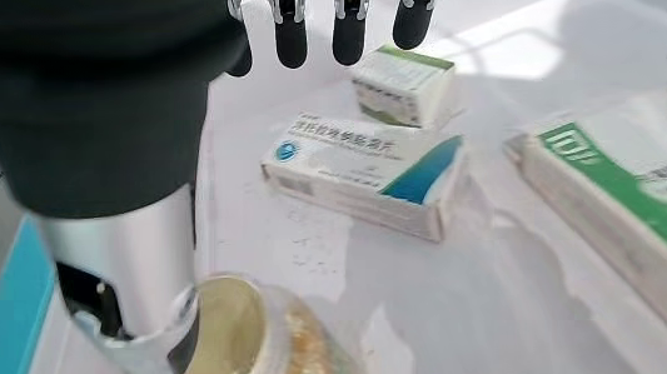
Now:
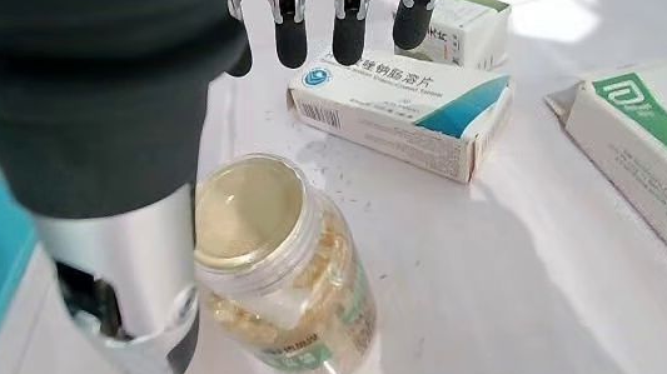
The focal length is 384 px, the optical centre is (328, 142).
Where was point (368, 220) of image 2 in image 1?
[350, 293]
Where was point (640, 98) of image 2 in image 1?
[582, 146]
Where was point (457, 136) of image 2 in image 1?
[420, 203]
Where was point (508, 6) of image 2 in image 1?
[453, 65]
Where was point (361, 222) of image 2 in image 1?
[343, 295]
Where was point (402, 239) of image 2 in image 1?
[384, 310]
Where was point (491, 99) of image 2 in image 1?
[446, 161]
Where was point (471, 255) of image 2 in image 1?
[450, 320]
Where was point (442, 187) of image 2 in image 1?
[417, 249]
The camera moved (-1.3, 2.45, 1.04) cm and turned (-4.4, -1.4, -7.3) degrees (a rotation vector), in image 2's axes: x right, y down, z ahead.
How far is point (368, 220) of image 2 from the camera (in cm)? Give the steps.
Match in image 1: (350, 293)
Lens distortion: small
Corrected for the turn = (350, 293) rotated by (4.4, 1.4, 7.3) degrees = (342, 262)
Shift in y = 262 - 220 = 42 px
Pixels from centre = 262 - 142 = 120 px
Depth = (focal length × move down - pixels from centre × move ahead) / shift = (384 × 2.45 - 120 × 1.04) / 42 = (940.8 - 124.8) / 42 = 816 / 42 = 19.4 cm
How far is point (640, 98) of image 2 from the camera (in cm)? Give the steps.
Match in image 1: (582, 146)
Lens distortion: small
Corrected for the turn = (582, 146) rotated by (4.4, 1.4, 7.3) degrees = (595, 150)
Shift in y = 150 - 98 = 52 px
Pixels from centre = 150 - 142 = 8 px
Depth = (focal length × move down - pixels from centre × move ahead) / shift = (384 × 2.45 - 8 × 1.04) / 52 = (940.8 - 8.32) / 52 = 932.48 / 52 = 17.9 cm
